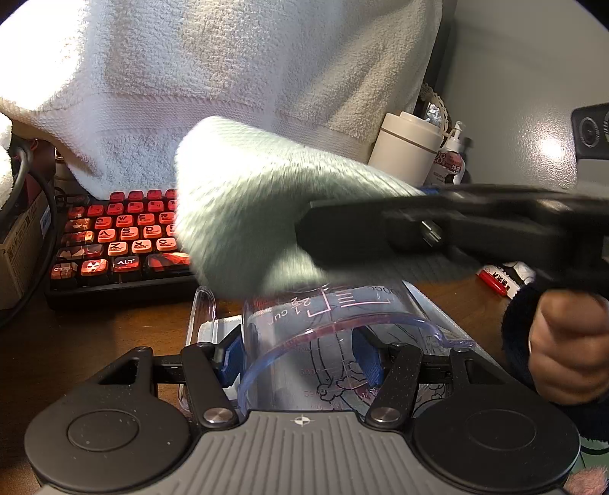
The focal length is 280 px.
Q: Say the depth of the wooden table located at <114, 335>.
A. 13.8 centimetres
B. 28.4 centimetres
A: A
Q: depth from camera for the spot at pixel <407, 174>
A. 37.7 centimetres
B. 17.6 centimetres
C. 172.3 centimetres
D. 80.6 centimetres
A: A
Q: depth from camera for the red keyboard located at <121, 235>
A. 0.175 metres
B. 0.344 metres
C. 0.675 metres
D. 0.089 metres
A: A
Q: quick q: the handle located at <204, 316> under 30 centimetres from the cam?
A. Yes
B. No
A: A
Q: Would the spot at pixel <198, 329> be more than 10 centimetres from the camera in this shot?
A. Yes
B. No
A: A
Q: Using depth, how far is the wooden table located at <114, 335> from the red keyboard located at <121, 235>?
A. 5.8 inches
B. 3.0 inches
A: B
